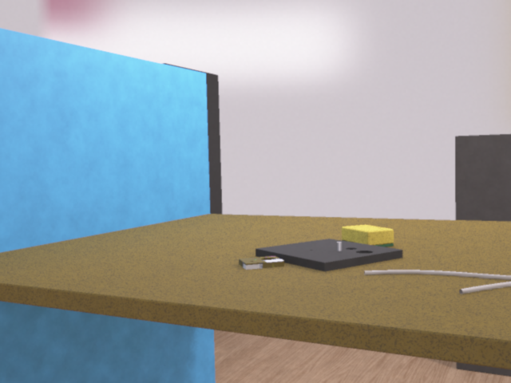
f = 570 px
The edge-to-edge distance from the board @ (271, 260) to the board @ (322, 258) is 0.4 cm.
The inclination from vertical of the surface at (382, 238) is 1 deg.
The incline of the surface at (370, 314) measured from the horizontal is 0 deg.
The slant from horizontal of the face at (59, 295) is 89 deg.
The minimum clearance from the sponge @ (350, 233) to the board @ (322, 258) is 2.9 cm.
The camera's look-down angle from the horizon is 3 deg.
